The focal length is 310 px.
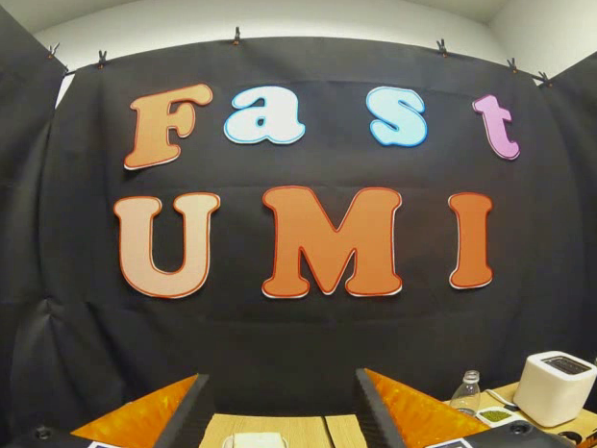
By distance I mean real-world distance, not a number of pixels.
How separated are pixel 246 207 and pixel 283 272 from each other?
7.41 inches

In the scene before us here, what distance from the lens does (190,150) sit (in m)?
0.710

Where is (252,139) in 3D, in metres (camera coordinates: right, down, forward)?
(-0.110, -0.235, 0.714)

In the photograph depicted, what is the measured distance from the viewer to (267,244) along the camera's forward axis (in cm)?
67.9

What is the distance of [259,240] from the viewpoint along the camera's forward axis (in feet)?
2.229

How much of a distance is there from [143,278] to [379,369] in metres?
0.634

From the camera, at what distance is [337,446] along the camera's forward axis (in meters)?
0.474

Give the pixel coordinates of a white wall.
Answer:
[275, 13]

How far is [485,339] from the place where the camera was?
66.6 centimetres

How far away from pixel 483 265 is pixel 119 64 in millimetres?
1327

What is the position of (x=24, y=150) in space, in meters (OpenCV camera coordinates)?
(-0.760, -0.252, 0.570)

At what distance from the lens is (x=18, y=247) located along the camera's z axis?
1.733ft

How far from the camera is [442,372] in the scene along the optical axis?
65.1cm

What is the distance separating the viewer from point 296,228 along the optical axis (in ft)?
2.242

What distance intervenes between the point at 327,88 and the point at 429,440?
2.778 feet
